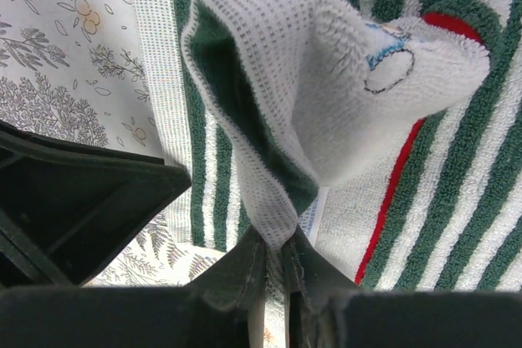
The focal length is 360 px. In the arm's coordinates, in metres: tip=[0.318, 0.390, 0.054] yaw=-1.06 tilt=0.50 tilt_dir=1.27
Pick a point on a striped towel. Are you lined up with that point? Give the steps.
Striped towel: pixel (479, 204)
Spot straight below the gripper: (302, 181)
Gap right in the picture ≈ 0.076 m
Gap up in the picture ≈ 0.008 m (measured parallel to the ground, though from here the point appears below the landing spot)
Picture right, in the arm's axes = (cos(yaw), sin(yaw)) = (cos(-1.06), sin(-1.06)) = (0.489, -0.872)
Picture up, in the arm's axes = (-sin(yaw), cos(yaw)) = (0.872, 0.489)
Move = gap right · picture right + gap up · picture up = 0.076 · (0.489, -0.872) + 0.008 · (0.872, 0.489) = (0.044, -0.062) m
Goal = tip + move = (0.318, 0.390) + (0.044, -0.062) = (0.362, 0.328) m
Length of the move = √(0.044² + (-0.062)²) = 0.076 m
Lined up (within 0.02 m)? 0.076 ≥ 0.02, so no
